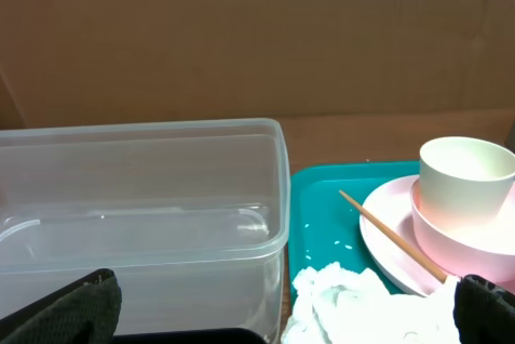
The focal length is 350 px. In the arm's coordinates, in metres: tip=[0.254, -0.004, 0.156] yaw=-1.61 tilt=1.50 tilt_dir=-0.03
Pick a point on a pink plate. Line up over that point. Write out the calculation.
Pink plate: pixel (388, 201)
Where the gripper would land: below the image
Offset right in the image ~ 0.103 m
Offset up in the image ~ 0.239 m
Image right, in the arm's axes = (cos(yaw), sin(yaw)) = (cos(-1.61), sin(-1.61)) = (-0.039, -0.999)
Image up, in the arm's axes = (-sin(yaw), cos(yaw)) = (0.999, -0.039)
Move = offset right * image right + offset up * image up = 0.103 * (-0.039, -0.999) + 0.239 * (0.999, -0.039) = (0.235, -0.112) m
New position = tip + move = (0.254, -0.004) + (0.235, -0.112) = (0.489, -0.116) m
Length of the move = sqrt(0.235**2 + (-0.112)**2) = 0.260 m
Lined up before moving (within 0.02 m)? 0.260 >= 0.02, so no
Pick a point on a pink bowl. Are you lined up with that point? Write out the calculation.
Pink bowl: pixel (476, 255)
Where the gripper would land: below the image
Offset right in the image ~ 0.139 m
Offset up in the image ~ 0.127 m
Image right, in the arm's axes = (cos(yaw), sin(yaw)) = (cos(-1.61), sin(-1.61)) = (-0.039, -0.999)
Image up, in the arm's axes = (-sin(yaw), cos(yaw)) = (0.999, -0.039)
Move = offset right * image right + offset up * image up = 0.139 * (-0.039, -0.999) + 0.127 * (0.999, -0.039) = (0.121, -0.144) m
New position = tip + move = (0.254, -0.004) + (0.121, -0.144) = (0.375, -0.148) m
Length of the move = sqrt(0.121**2 + (-0.144)**2) = 0.188 m
Lined up (within 0.02 m)? 0.188 >= 0.02, so no
